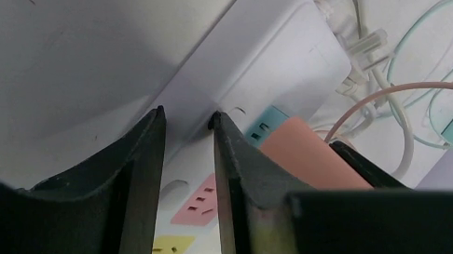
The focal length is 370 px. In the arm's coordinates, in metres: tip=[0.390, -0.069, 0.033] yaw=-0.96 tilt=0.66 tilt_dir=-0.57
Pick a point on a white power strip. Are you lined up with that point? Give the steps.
White power strip: pixel (272, 53)
Going straight down, the gripper lands at: (189, 118)
Error right in the image ≈ 0.035 m
Error up in the image ≈ 0.023 m
Image right, in the arm's axes = (cos(yaw), sin(yaw)) = (cos(-0.96), sin(-0.96)) = (0.574, -0.819)
Image up, in the arm's axes = (-sin(yaw), cos(yaw)) = (0.819, 0.574)
Move = error right * image right + error up * image up = 0.035 * (0.574, -0.819) + 0.023 * (0.819, 0.574) = (0.039, -0.015) m
New position = tip + move = (0.390, -0.069) + (0.039, -0.015) = (0.429, -0.084) m
Distance to move = sqrt(0.039^2 + (-0.015)^2) = 0.042 m
Lined up (within 0.02 m)? 0.042 >= 0.02, so no
